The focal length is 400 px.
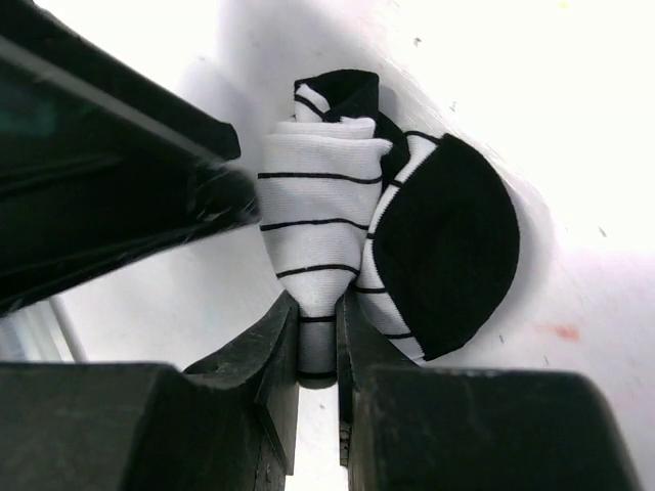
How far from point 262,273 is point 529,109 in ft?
0.398

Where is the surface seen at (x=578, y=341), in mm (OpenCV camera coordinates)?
(70, 28, 115)

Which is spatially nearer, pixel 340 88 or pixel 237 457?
pixel 237 457

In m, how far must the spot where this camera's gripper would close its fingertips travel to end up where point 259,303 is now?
0.045

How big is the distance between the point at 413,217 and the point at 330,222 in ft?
0.084

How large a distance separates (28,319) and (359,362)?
34.5 cm

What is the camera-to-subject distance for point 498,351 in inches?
5.00

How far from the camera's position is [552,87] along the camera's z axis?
0.376 ft

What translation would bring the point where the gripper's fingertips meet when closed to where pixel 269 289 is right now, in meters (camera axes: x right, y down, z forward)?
(-0.024, 0.002, 0.029)

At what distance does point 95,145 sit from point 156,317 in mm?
163

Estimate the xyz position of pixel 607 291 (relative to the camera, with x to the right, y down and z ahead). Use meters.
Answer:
(0.075, 0.013, 0.110)

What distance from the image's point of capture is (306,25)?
0.160m

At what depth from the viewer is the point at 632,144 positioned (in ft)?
0.346

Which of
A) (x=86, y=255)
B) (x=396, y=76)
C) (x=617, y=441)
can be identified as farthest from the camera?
(x=396, y=76)

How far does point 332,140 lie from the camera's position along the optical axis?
119 mm

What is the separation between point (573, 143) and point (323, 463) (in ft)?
0.495

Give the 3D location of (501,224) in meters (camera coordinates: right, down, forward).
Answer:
(0.049, -0.006, 0.118)

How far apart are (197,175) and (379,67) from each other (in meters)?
0.082

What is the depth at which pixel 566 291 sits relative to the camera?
0.116m

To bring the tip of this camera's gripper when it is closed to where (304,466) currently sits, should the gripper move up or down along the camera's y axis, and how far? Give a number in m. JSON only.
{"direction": "down", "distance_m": 0.079}

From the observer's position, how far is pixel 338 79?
0.131 metres

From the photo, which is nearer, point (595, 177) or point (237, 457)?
point (237, 457)

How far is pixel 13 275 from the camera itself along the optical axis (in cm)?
8.5

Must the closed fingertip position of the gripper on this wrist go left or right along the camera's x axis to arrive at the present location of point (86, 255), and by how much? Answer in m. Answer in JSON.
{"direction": "left", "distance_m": 0.052}

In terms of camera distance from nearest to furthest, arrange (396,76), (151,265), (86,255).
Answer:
(86,255)
(396,76)
(151,265)

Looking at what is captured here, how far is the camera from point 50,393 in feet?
0.106
